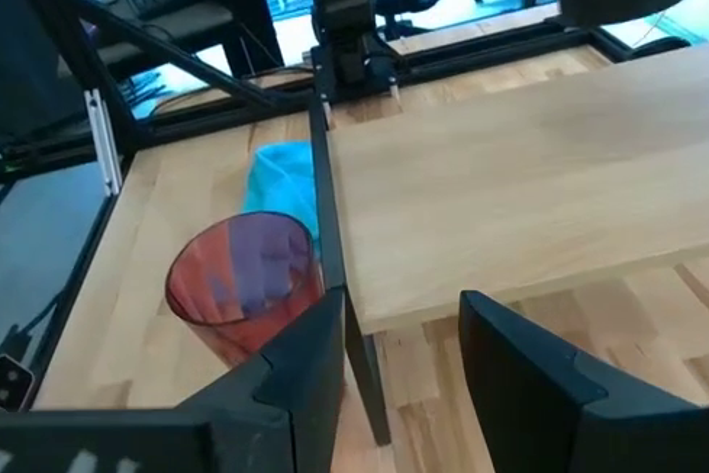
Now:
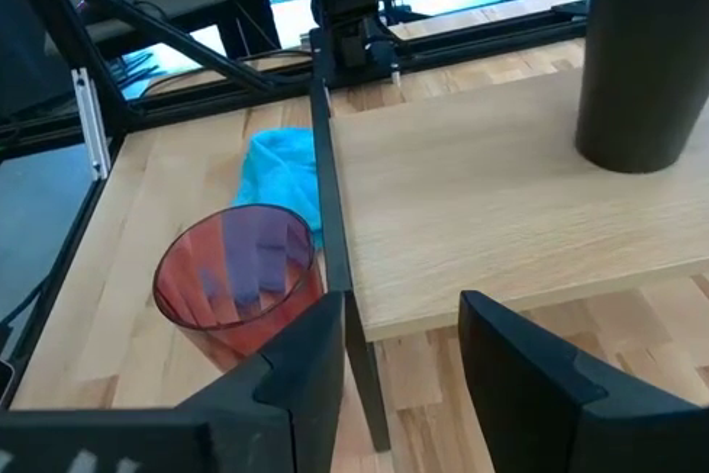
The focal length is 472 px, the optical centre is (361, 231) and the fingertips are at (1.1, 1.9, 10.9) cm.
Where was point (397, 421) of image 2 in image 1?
[398, 417]
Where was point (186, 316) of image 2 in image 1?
[195, 315]
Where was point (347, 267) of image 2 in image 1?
[342, 264]
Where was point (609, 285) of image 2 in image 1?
[596, 274]
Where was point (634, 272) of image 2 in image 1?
[620, 261]
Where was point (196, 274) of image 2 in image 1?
[204, 277]
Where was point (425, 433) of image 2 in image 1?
[424, 428]
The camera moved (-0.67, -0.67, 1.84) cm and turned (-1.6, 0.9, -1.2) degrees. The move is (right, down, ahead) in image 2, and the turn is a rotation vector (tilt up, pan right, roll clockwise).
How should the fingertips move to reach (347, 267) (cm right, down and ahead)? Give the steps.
Same point in image 1: (342, 264)
Lens distortion: small
With the camera's turn undone = (342, 264) rotated by (1.6, -0.9, 1.2) degrees = (334, 250)
Parallax in y = 250 − 267 = -17 px
Pixels from centre = 250 − 231 = 19 px
Depth = (focal length × move down − pixels from centre × move ahead) ÷ parallax = (472 × (-0.67) − 19 × 1.84) ÷ (-17) = (-316.24 − 34.96) ÷ (-17) = -351.2 ÷ (-17) = 20.7 cm
Right of the camera = (x − centre x) × depth ÷ focal length = (347 − 361) × 20.7 ÷ 472 = -0.6 cm
Down from the camera = (y − centre y) × depth ÷ focal length = (267 − 231) × 20.7 ÷ 472 = 1.6 cm
From the fingertips = (right, down, depth) − fingertips = (-0.6, 1.6, 20.7) − (1.1, 1.9, 10.9) = (-1.7, -0.3, 9.8) cm
If I closed now, would that point be between the fingertips? no
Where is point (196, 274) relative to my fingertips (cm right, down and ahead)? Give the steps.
Same point in image 1: (204, 277)
Lens distortion: small, but the parallax is too slight for a reliable depth
Depth ≈ 28.6 cm
Right of the camera = (x − centre x) × depth ÷ focal length = (196 − 361) × 28.6 ÷ 472 = -10.0 cm
Down from the camera = (y − centre y) × depth ÷ focal length = (274 − 231) × 28.6 ÷ 472 = 2.6 cm
From the fingertips = (right, down, depth) − fingertips = (-10.0, 2.6, 28.6) − (1.1, 1.9, 10.9) = (-11.1, 0.7, 17.7) cm
If I closed now, would that point be between the fingertips? no
